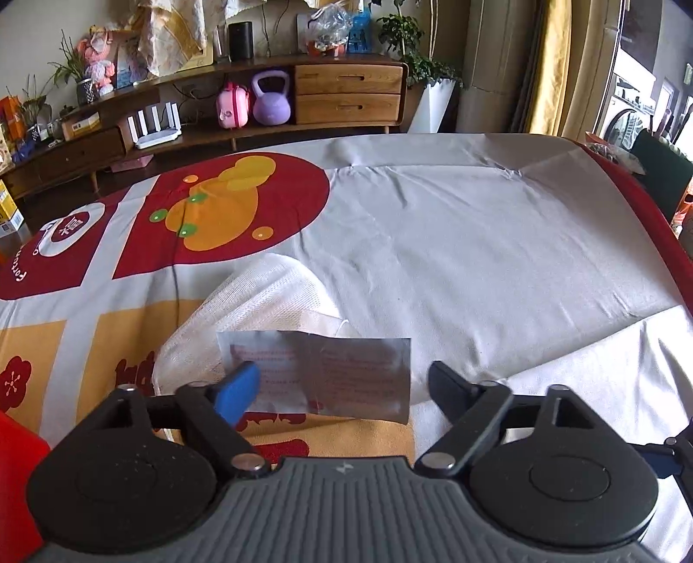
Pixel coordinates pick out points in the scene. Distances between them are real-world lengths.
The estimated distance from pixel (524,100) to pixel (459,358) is 65.1 in.
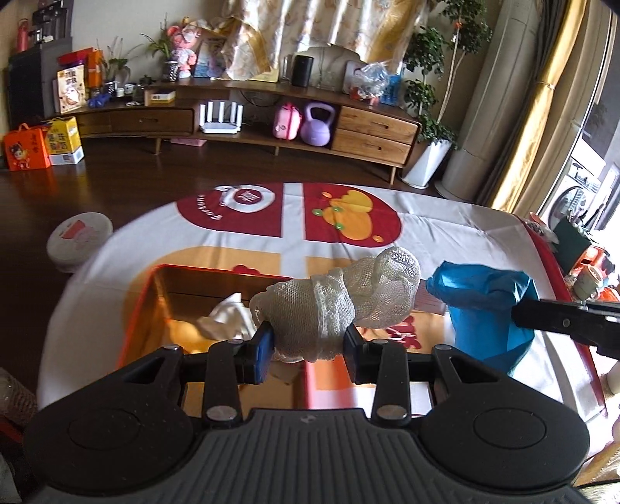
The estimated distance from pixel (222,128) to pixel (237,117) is 4.5 in.
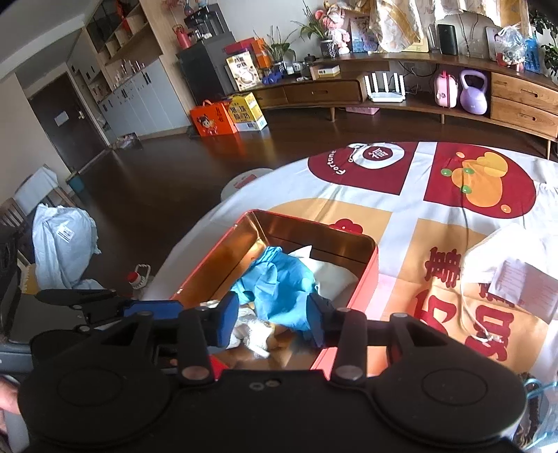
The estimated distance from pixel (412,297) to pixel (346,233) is 4.2 in.
